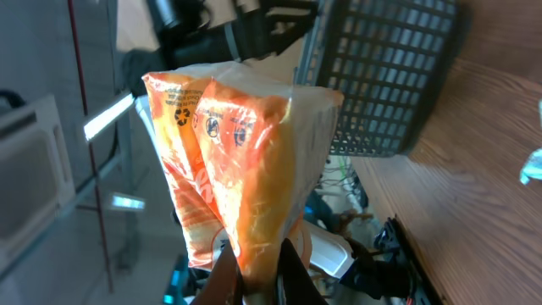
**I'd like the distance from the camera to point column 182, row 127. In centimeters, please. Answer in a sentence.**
From where the picture was taken, point column 182, row 127 is about 10.0 cm away.

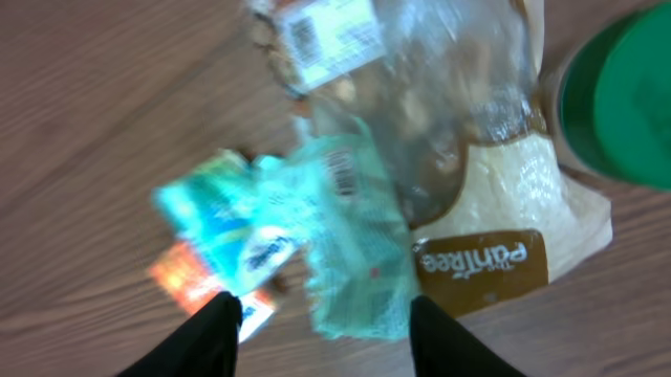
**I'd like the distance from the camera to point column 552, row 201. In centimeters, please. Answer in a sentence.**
From where the picture was taken, point column 552, row 201 is about 15.4 cm away.

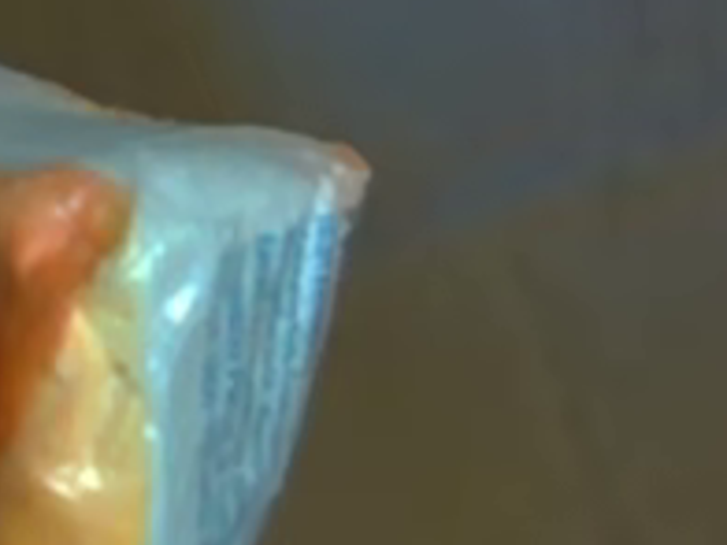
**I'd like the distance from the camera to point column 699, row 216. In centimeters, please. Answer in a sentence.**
From where the picture was taken, point column 699, row 216 is about 22.6 cm away.

